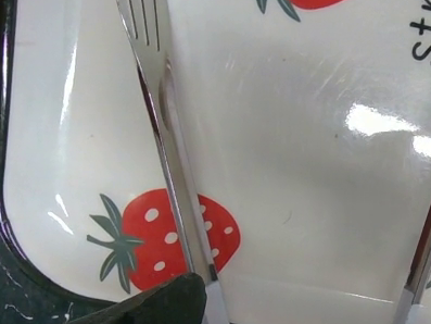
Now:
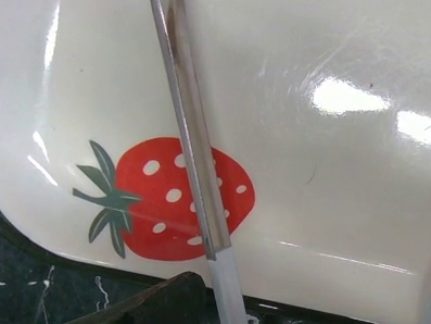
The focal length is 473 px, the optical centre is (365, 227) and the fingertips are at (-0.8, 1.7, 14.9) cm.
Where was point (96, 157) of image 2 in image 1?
[105, 207]
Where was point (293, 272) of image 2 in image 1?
[276, 302]
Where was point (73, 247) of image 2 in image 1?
[87, 285]
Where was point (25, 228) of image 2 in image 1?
[47, 271]
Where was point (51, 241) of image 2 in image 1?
[69, 281]
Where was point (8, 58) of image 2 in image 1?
[32, 129]
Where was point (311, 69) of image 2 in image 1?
[283, 125]
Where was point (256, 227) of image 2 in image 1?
[242, 263]
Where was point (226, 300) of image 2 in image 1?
out of view
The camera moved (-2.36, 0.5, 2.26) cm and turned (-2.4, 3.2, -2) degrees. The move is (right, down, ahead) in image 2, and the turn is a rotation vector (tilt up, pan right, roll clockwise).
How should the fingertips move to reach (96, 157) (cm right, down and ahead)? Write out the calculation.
Same point in image 1: (105, 207)
Lens distortion: small
Corrected for the turn = (105, 207) rotated by (2.4, -3.2, 2) degrees = (70, 176)
Disparity in x = 70 - 96 = -26 px
Pixels from centre = 70 - 365 = -295 px
Depth = (focal length * move right - pixels from centre * move ahead) / disparity = (473 * (-2.36) - (-295) * 2.26) / (-26) = (-1116.28 - (-666.7)) / (-26) = -449.58 / (-26) = 17.3 cm
Right of the camera = (x - centre x) * depth / focal length = (96 - 365) * 17.3 / 473 = -9.8 cm
Down from the camera = (y - centre y) * depth / focal length = (157 - 227) * 17.3 / 473 = -2.6 cm
Offset = (right, down, depth) - fingertips = (-9.8, -2.6, 17.3) - (-0.8, 1.7, 14.9) = (-9.0, -4.3, 2.4) cm
Between the fingers? no
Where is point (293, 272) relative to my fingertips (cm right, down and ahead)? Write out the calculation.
Same point in image 1: (276, 302)
Lens distortion: small
Corrected for the turn = (276, 302) rotated by (2.4, -3.2, 2) degrees = (247, 279)
Disparity in x = 247 - 293 = -46 px
Pixels from centre = 247 - 365 = -118 px
Depth = (focal length * move right - pixels from centre * move ahead) / disparity = (473 * (-2.36) - (-118) * 2.26) / (-46) = (-1116.28 - (-266.68)) / (-46) = -849.6 / (-46) = 18.5 cm
Right of the camera = (x - centre x) * depth / focal length = (293 - 365) * 18.5 / 473 = -2.8 cm
Down from the camera = (y - centre y) * depth / focal length = (272 - 227) * 18.5 / 473 = 1.8 cm
Offset = (right, down, depth) - fingertips = (-2.8, 1.8, 18.5) - (-0.8, 1.7, 14.9) = (-2.0, 0.1, 3.6) cm
Between the fingers? no
